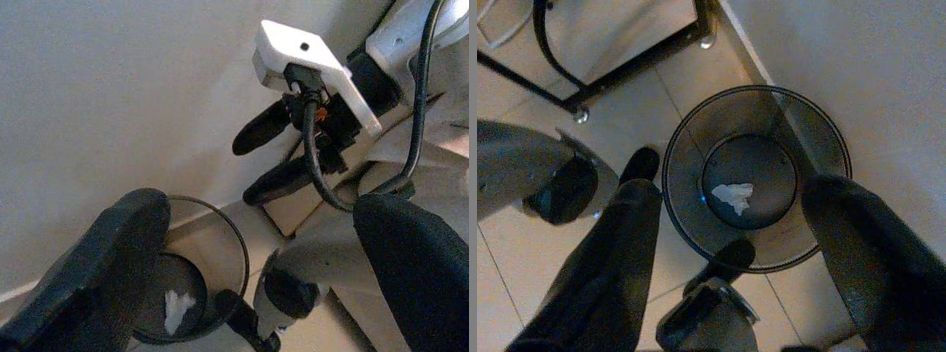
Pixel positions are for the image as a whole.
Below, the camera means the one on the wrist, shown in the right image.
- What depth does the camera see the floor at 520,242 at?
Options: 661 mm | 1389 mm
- 661 mm
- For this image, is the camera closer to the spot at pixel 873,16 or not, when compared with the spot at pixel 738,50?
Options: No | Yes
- Yes
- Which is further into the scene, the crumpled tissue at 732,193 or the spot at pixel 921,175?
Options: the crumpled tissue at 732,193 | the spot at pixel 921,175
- the crumpled tissue at 732,193
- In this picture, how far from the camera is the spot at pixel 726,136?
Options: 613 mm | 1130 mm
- 613 mm
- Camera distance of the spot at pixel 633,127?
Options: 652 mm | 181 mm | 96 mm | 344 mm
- 652 mm
